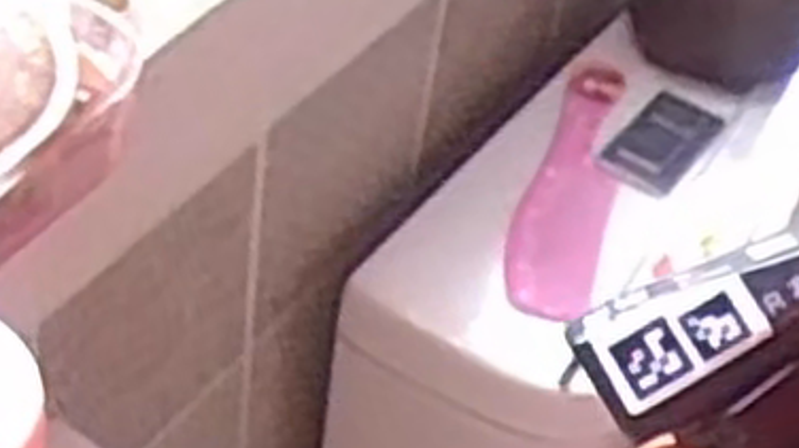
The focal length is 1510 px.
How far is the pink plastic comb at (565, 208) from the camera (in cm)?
81.8
